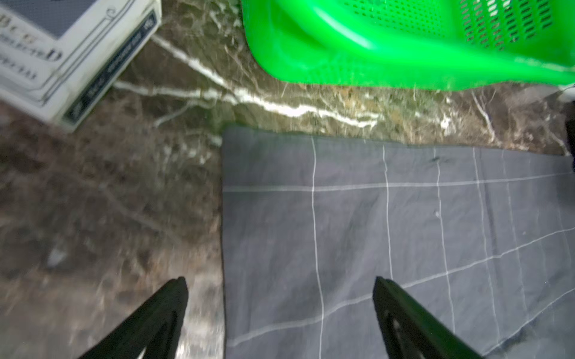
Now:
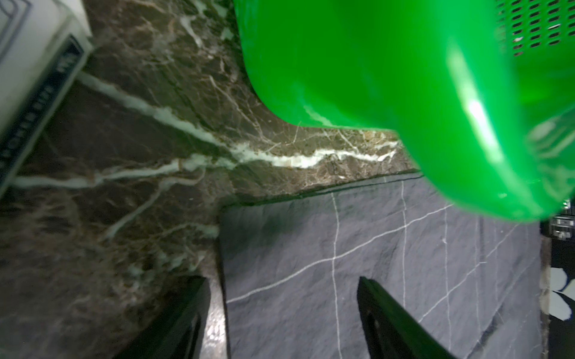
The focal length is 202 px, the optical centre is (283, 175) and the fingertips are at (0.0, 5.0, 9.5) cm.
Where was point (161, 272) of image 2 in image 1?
[182, 157]
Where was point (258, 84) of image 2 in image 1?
[254, 50]
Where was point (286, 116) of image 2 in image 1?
[274, 71]
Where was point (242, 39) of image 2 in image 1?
[244, 23]
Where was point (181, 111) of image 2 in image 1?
[205, 63]
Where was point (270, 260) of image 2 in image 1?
[257, 169]
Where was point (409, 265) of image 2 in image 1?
[394, 224]
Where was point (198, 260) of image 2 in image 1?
[206, 158]
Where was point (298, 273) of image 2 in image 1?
[280, 189]
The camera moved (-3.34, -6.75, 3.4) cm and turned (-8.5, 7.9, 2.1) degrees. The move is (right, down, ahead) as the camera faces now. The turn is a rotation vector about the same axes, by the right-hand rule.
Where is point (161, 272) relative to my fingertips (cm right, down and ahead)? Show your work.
Same point in image 1: (182, 157)
Lens distortion: small
Corrected for the turn = (182, 157) rotated by (8.5, -7.9, -2.1) degrees = (140, 128)
Disparity in y = 128 - 272 = -144 px
Pixels from centre = 128 - 175 = -47 px
Depth = (focal length * move down - pixels from centre * move ahead) / disparity = (202 * (-6.75) - (-47) * 3.4) / (-144) = (-1363.5 - (-159.8)) / (-144) = -1203.7 / (-144) = 8.4 cm
Right of the camera: about -5.1 cm
Down from the camera: about 3.8 cm
Offset = (right, down, depth) - fingertips = (-5.1, 3.8, 8.4) - (0.0, 5.0, 9.5) = (-5.1, -1.2, -1.1) cm
Is that point where the fingertips would close? no
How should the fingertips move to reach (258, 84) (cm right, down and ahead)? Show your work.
Same point in image 1: (254, 50)
Lens distortion: small, but non-square pixels can throw off triangulation
Estimated depth: about 9.9 cm
Right of the camera: about -1.2 cm
Down from the camera: about -4.2 cm
Offset = (right, down, depth) - fingertips = (-1.2, -4.2, 9.9) - (0.0, 5.0, 9.5) = (-1.2, -9.2, 0.4) cm
Is that point where the fingertips would close? no
